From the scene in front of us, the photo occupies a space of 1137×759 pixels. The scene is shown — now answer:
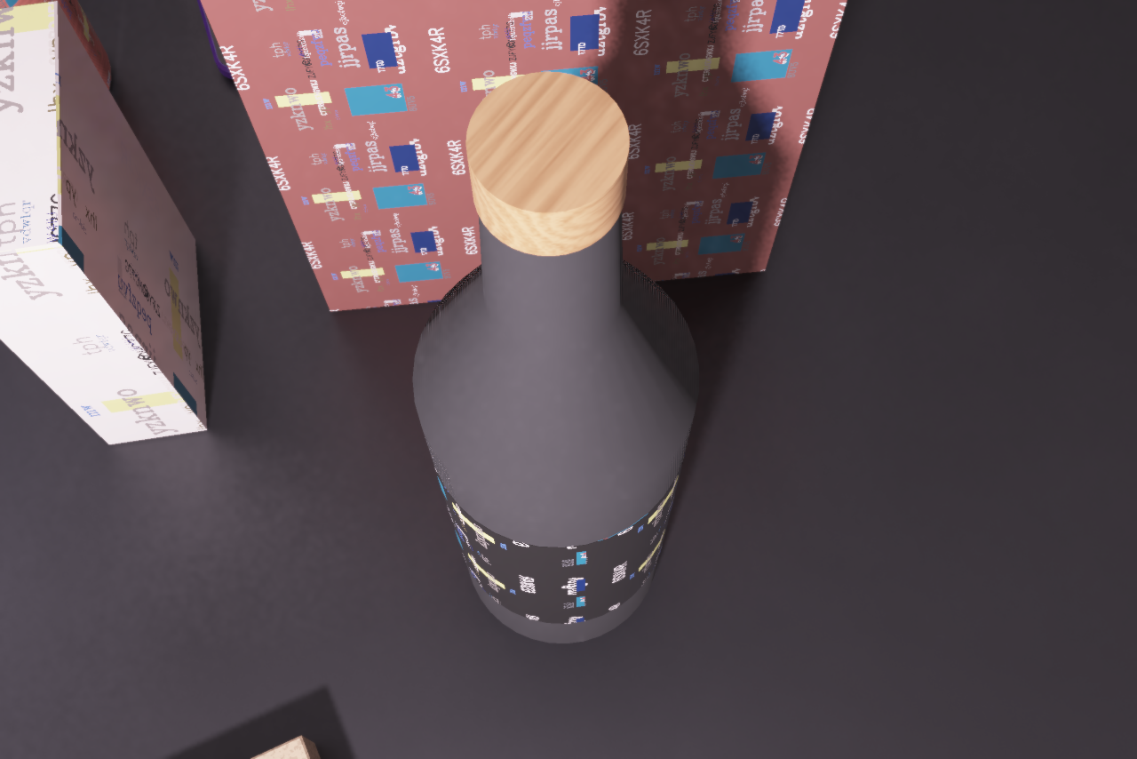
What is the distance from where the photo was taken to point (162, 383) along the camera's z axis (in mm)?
488

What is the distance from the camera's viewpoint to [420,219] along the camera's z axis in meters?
0.492

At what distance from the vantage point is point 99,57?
1.906ft

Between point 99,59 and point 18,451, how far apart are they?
17.8 cm

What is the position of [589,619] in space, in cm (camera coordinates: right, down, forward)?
(0.7, 8.6, 46.8)

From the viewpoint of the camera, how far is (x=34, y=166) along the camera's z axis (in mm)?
395

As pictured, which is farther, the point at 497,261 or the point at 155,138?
the point at 155,138

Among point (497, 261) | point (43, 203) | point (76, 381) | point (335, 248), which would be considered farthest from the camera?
point (335, 248)

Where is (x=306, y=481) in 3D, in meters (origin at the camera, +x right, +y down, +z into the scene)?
(-0.106, 0.041, 0.531)

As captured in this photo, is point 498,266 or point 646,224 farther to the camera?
point 646,224

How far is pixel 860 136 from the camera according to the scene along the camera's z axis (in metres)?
0.589

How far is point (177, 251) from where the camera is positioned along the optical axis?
1.748 feet

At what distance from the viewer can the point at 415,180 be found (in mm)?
465

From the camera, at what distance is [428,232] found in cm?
50.1

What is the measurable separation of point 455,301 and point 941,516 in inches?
10.92

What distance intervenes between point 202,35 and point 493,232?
41.4cm

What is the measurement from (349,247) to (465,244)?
4.5 cm

